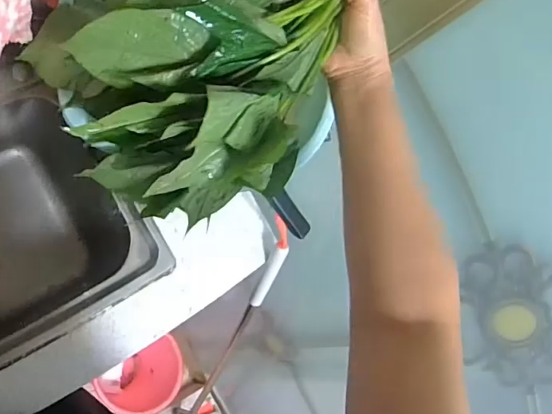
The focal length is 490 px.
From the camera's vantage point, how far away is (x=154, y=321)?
0.685m

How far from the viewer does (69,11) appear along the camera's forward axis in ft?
1.297

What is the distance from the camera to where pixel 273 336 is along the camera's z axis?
3.528ft

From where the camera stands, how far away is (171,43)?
1.114 ft

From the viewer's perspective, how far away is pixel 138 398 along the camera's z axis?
4.217ft

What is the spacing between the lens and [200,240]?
2.488ft

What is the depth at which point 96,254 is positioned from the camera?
797 millimetres

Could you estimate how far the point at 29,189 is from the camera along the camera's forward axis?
0.771 metres

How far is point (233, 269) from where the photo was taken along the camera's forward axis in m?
0.775
